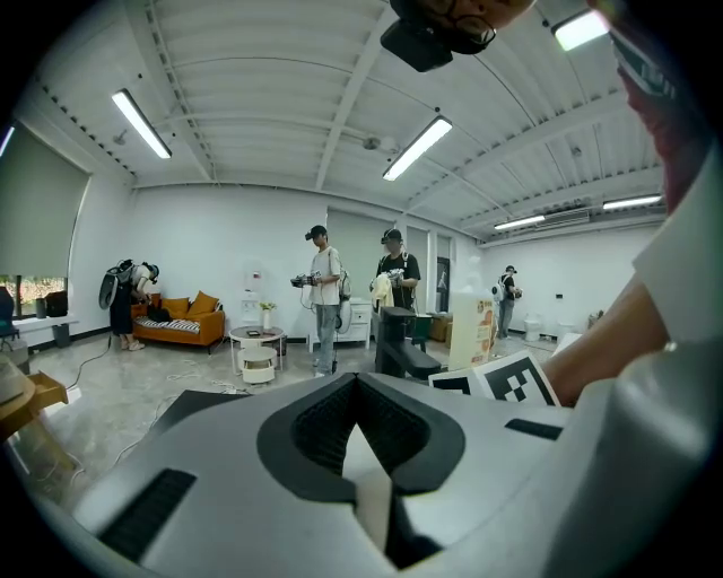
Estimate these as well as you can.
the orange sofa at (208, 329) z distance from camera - 6 ft
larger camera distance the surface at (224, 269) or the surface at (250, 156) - The surface at (224, 269)
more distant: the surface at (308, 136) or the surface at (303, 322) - The surface at (303, 322)
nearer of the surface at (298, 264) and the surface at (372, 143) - The surface at (372, 143)
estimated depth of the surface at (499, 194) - 7 ft
